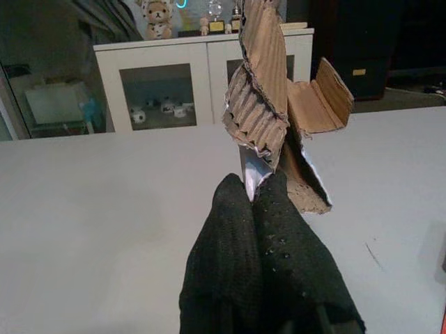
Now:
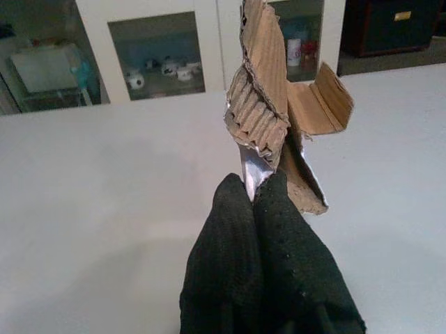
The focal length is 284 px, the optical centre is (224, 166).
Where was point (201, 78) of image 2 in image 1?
[194, 115]
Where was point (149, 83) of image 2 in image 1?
[149, 119]
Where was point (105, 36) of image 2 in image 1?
[114, 79]
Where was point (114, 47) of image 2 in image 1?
[121, 88]
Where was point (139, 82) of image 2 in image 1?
[141, 117]
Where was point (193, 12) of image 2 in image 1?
[188, 64]
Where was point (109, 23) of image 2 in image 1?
[120, 70]
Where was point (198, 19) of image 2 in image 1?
[192, 69]
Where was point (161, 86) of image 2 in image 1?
[159, 122]
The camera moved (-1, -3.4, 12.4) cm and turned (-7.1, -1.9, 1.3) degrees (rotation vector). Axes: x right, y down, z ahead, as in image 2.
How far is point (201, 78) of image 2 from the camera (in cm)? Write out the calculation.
Match in image 1: (194, 115)
Lens distortion: small
With the camera's turn undone = (194, 115) rotated by (7.1, 1.9, -1.3) degrees = (201, 78)
Parallax in x = 201 - 201 = 0 px, too small to triangulate
Depth: about 90.7 cm
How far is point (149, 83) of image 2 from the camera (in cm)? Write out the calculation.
Match in image 1: (149, 119)
Lens distortion: small
With the camera's turn undone = (149, 119) rotated by (7.1, 1.9, -1.3) degrees = (156, 84)
Parallax in x = 156 - 149 = 7 px, too small to triangulate
Depth: about 91.2 cm
